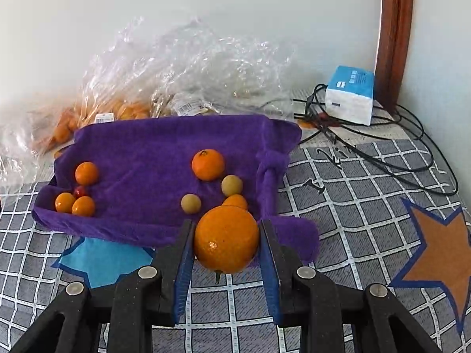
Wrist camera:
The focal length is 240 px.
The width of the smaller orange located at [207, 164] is 4.2 centimetres.
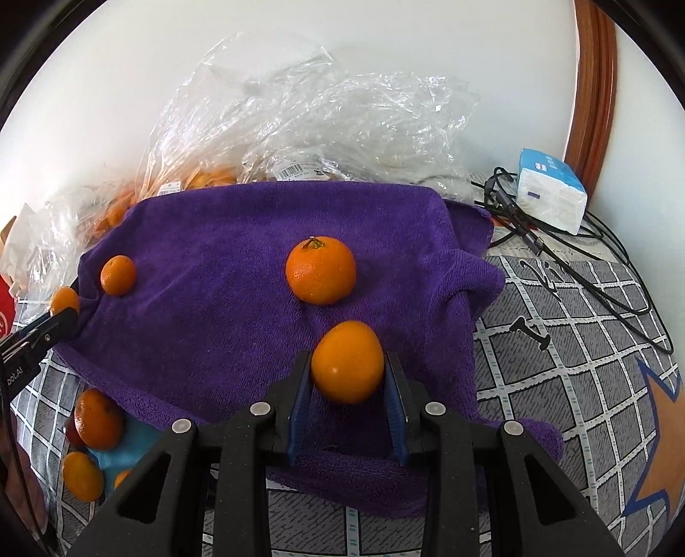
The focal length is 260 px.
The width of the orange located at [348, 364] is 3.3 centimetres.
